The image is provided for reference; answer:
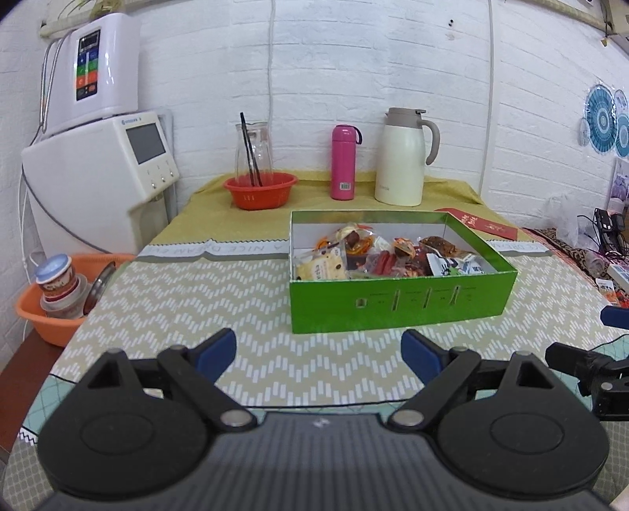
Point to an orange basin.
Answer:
[55, 331]

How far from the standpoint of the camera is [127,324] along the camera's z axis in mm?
310

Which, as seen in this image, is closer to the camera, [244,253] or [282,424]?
[282,424]

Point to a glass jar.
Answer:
(261, 154)

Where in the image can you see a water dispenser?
(98, 185)

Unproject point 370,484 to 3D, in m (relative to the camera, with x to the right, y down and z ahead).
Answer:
(0.008, 0.040, 0.040)

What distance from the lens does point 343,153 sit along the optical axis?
2.381 feet

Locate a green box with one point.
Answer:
[397,303]

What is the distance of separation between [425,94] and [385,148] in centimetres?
23.3

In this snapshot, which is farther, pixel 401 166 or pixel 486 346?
pixel 401 166

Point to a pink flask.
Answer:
[344,167]

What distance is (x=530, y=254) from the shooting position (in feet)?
1.68

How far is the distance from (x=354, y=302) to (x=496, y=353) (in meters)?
0.18

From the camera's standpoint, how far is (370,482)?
4.1cm

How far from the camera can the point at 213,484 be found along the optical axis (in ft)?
0.12

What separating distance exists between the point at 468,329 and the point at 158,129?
860 millimetres

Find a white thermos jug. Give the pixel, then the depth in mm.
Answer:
(403, 157), 698 mm

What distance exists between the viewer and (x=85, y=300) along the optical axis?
0.51 m

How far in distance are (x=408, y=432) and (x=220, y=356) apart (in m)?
0.09

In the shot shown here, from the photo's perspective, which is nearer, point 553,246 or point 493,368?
point 493,368

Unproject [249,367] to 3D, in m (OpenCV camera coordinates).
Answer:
(-0.075, 0.106, 0.274)

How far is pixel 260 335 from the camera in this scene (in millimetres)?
316

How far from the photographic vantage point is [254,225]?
0.60 m
